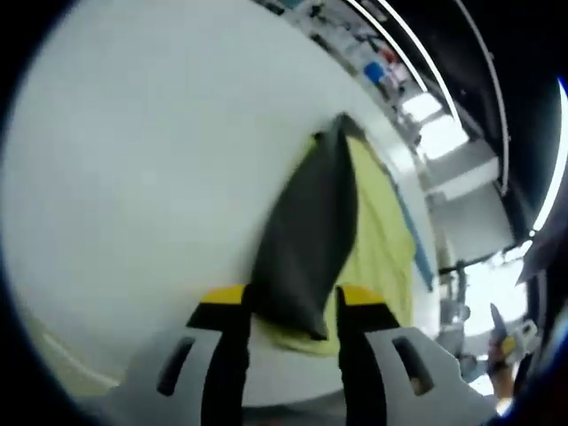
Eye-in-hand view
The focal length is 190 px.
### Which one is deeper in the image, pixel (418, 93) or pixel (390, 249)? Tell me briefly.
Pixel (418, 93) is the more distant one.

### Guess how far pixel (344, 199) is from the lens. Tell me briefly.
About 0.222 m.

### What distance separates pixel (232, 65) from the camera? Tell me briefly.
It's about 0.201 m away.

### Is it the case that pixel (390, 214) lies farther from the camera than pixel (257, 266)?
yes

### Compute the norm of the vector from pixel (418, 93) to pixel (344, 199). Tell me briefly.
Just about 9.177 m.

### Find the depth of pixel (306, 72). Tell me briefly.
Somewhere near 0.368 m.

